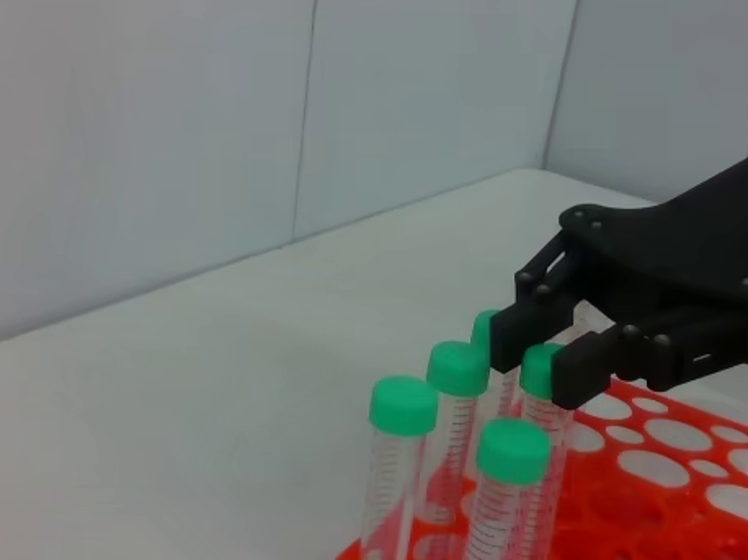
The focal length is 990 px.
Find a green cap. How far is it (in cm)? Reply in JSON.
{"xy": [404, 410], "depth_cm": 30.3}
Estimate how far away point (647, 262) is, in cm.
32.6
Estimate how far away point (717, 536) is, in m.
0.376
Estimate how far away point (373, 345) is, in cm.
60.3
